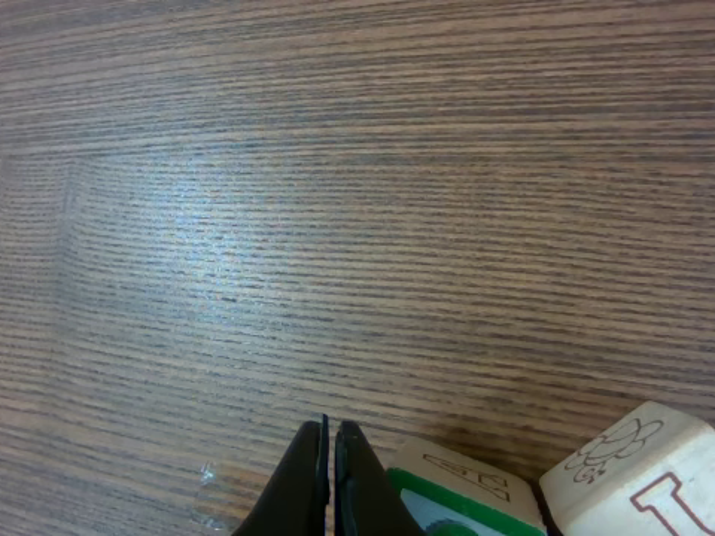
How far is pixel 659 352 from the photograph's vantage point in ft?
0.36

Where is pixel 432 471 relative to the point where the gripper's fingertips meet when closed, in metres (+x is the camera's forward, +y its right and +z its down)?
(0.003, 0.021, 0.006)

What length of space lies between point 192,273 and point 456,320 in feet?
0.25

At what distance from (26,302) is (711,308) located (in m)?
0.19

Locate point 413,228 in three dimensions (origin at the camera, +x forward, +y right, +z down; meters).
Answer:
(0.127, 0.014, -0.010)

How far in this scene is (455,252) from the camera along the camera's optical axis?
124 mm

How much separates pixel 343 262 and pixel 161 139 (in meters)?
0.07

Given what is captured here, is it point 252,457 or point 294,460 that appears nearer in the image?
point 294,460

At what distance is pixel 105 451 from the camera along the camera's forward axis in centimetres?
14.1

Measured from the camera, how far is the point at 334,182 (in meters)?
0.13

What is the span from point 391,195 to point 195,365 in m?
0.07

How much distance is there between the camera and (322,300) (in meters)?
0.13

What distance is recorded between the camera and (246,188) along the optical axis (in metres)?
0.14

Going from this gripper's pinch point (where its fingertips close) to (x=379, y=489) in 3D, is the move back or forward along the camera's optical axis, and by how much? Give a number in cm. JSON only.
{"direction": "back", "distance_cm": 2.9}

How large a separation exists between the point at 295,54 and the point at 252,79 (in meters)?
0.01

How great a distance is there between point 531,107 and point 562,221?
3.0 cm

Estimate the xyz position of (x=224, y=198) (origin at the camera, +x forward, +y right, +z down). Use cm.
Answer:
(14.2, -4.0, -2.1)

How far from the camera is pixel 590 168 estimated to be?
0.389 ft

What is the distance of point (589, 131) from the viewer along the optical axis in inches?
4.72

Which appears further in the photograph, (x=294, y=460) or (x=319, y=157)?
(x=319, y=157)

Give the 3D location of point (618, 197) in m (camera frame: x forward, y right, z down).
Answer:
(0.116, 0.061, -0.017)

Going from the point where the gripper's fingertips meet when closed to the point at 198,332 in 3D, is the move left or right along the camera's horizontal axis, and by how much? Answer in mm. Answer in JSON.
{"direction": "left", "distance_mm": 41}

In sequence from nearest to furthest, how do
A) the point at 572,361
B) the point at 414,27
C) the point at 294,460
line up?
1. the point at 294,460
2. the point at 572,361
3. the point at 414,27

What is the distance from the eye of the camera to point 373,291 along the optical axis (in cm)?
12.8

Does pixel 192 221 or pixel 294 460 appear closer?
pixel 294 460

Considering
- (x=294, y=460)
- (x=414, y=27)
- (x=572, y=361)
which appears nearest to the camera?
(x=294, y=460)

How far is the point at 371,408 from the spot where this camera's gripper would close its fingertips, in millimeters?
30
